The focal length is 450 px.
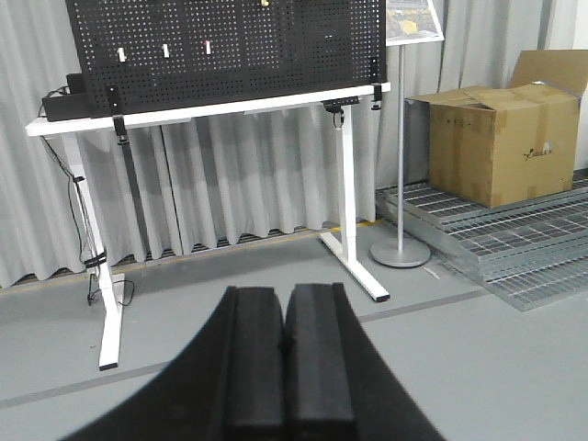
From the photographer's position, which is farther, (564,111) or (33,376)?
(564,111)

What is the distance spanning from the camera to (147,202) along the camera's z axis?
2161 mm

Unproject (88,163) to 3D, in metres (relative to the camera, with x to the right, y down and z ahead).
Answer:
(-0.891, -0.172, 2.073)

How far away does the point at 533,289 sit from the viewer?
5.881 ft

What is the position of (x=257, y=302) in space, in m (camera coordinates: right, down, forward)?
(-0.006, 0.025, 0.110)

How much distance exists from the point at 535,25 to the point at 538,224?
1.190 m

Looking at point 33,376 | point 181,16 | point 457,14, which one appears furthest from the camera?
point 457,14

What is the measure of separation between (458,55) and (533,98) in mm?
599

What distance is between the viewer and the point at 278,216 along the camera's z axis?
2.426m

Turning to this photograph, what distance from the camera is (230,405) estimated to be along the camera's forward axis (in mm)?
81

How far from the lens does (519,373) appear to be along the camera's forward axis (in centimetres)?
139.2

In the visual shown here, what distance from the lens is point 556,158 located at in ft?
6.958

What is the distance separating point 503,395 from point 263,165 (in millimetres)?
1452

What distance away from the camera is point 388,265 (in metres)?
2.067

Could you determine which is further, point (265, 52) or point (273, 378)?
point (265, 52)

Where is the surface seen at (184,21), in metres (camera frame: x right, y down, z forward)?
(-0.298, -0.537, 1.360)

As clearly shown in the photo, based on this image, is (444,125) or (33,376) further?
(444,125)

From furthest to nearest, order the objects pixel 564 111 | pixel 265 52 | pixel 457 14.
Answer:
pixel 457 14, pixel 564 111, pixel 265 52

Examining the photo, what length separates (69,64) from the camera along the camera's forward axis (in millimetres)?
1954

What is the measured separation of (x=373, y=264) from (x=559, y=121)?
1.061 metres

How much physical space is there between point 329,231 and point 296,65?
116.9cm

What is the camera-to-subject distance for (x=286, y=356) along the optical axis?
94 millimetres

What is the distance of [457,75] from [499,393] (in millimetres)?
1833
